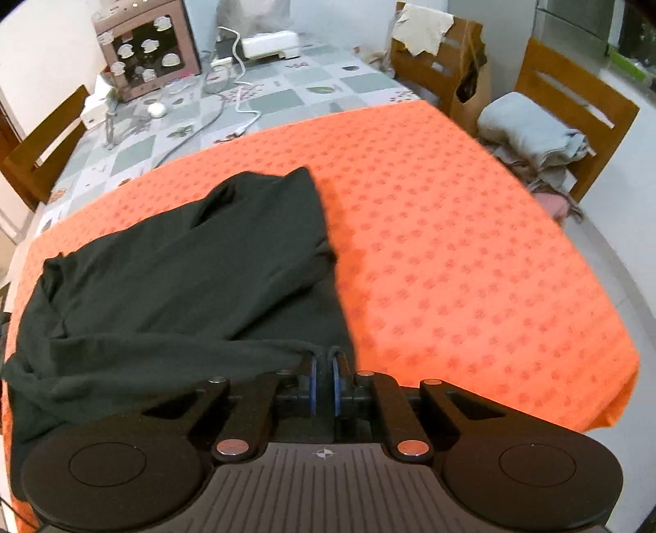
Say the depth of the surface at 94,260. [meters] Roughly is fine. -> 0.30
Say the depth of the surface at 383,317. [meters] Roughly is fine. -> 0.26
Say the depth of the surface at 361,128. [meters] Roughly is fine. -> 0.42
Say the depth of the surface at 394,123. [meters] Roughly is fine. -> 0.43
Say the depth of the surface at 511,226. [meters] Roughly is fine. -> 0.31
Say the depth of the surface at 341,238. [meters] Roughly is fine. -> 0.31
